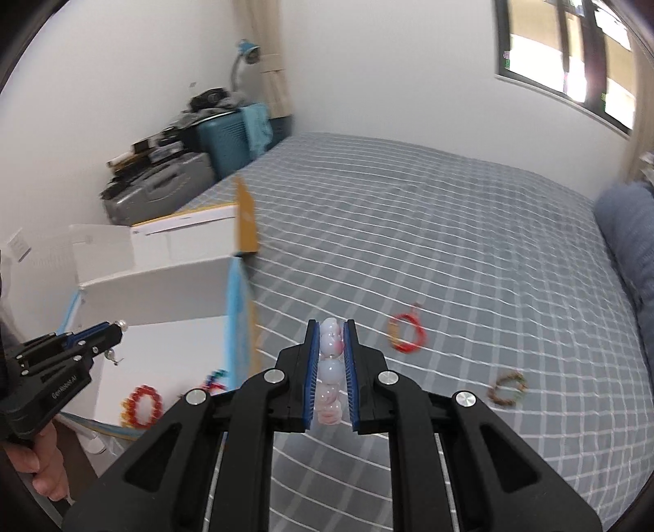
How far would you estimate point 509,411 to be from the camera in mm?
241

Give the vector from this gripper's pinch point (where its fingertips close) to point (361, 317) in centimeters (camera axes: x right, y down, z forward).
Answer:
(4.3, 4.5, 26.5)

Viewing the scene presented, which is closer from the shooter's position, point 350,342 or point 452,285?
point 350,342

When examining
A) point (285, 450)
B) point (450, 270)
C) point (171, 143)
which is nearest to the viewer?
point (285, 450)

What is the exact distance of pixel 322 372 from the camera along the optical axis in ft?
0.362

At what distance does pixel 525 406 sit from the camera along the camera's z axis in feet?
0.784

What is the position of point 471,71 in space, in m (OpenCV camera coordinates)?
(0.542, -0.768, 0.653)

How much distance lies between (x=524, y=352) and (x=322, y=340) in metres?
0.389

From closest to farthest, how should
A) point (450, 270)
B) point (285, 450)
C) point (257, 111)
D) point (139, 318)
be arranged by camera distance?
point (285, 450), point (139, 318), point (450, 270), point (257, 111)

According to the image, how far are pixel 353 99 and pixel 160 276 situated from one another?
42.05 inches

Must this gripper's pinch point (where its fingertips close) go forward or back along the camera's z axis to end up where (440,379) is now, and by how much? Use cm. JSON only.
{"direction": "forward", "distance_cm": 17.3}

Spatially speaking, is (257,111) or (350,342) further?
(257,111)

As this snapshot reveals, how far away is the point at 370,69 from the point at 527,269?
98.4 cm

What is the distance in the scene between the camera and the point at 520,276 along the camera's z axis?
0.454 meters

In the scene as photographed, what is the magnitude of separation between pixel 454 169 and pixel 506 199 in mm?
234

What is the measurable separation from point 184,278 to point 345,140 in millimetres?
948

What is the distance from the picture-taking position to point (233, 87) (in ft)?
3.358

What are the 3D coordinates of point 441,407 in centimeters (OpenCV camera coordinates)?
(3.4, 4.5, 6.6)

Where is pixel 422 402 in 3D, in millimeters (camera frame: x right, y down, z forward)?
(26, 40, 63)

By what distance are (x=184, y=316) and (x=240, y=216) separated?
8.00 inches

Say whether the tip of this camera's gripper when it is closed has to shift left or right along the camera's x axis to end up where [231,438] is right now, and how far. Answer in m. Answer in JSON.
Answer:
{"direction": "left", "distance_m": 0.026}

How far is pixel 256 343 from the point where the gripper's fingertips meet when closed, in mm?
268

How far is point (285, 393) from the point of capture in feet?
0.236

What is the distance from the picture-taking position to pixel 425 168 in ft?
2.734

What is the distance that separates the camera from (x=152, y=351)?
331mm

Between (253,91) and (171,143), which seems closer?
(171,143)

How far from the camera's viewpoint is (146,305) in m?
0.341
